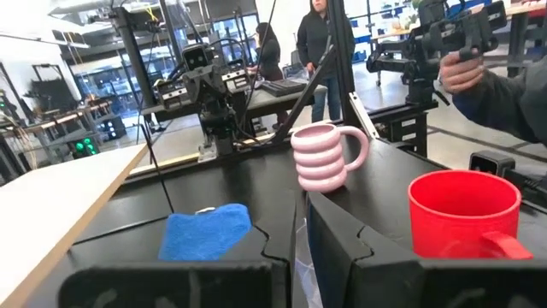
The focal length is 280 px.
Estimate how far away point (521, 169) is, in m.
0.366
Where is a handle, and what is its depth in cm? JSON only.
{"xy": [350, 131], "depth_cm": 48.9}
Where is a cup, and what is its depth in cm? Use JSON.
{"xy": [464, 200], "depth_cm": 28.7}
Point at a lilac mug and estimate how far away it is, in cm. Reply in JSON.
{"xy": [321, 167], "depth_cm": 46.4}
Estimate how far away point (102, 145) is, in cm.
470.5
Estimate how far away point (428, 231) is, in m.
0.244
